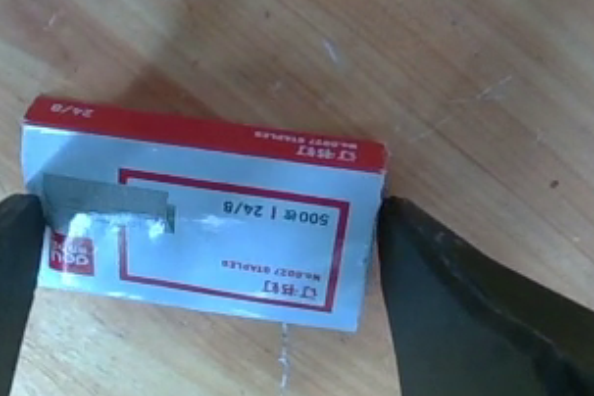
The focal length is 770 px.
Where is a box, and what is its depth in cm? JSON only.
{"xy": [210, 216], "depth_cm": 14.2}
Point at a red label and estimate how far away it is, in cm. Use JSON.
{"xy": [71, 255], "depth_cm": 15.1}
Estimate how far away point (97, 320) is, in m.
0.17
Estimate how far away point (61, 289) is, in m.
0.16
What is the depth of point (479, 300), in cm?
9.3
